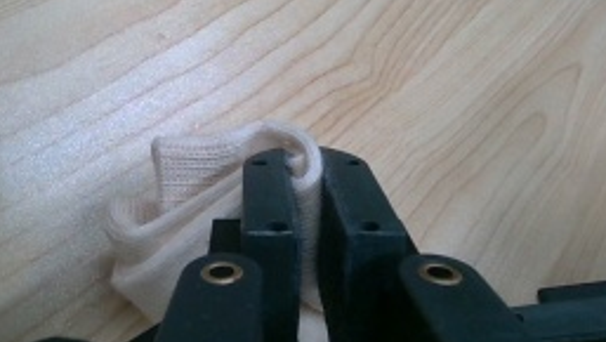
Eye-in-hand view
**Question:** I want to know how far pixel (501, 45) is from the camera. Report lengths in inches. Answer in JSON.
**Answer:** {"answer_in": 8.9}

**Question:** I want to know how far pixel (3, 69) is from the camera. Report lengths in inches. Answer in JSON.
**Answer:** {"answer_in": 4.8}

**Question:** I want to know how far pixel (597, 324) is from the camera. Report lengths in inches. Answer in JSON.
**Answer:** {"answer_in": 3.9}

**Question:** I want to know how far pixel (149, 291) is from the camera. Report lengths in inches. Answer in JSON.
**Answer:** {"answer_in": 3.7}

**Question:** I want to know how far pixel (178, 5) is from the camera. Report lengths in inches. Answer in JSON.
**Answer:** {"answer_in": 6.2}

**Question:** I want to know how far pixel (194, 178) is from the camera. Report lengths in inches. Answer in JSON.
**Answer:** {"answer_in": 4.1}

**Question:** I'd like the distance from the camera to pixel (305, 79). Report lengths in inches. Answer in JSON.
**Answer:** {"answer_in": 6.6}

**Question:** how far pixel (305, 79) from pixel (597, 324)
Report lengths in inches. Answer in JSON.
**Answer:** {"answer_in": 4.1}

